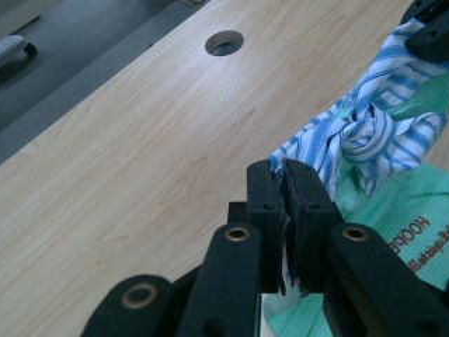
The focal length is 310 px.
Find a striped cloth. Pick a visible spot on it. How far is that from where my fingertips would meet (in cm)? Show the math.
Where the fingertips would meet: at (273, 188), depth ≈ 11.4 cm
Striped cloth: at (383, 143), depth ≈ 13.3 cm
Forward = object depth - fingertip depth = 13.3 - 11.4 = 1.9 cm
Right of the fingertips ≈ 5.0 cm
Down from the fingertips ≈ -1.8 cm
Total distance = √(forward² + right² + down²) = √(1.9² + 5.0² + (-1.8)²) = 5.6 cm
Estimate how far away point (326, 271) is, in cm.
7.7
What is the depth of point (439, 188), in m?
0.233
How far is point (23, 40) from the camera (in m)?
1.368
